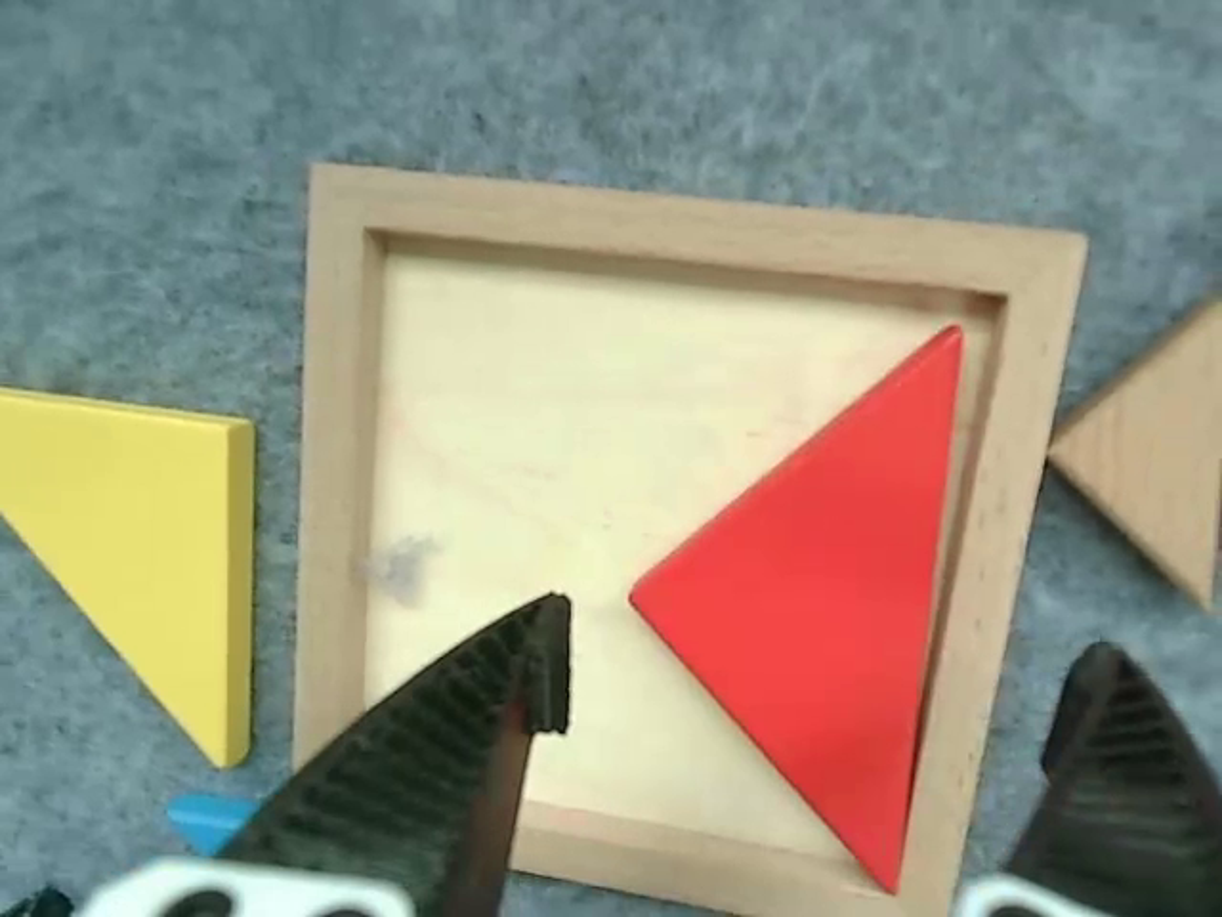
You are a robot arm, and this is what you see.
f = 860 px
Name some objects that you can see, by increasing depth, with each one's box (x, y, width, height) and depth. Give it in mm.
natural wood triangle block: [1050, 300, 172, 309], 128 mm
red triangle block: [630, 329, 332, 563], 139 mm
square wooden tray: [294, 166, 792, 751], 150 mm
yellow triangle block: [0, 388, 254, 378], 158 mm
blue block: [168, 795, 92, 61], 168 mm

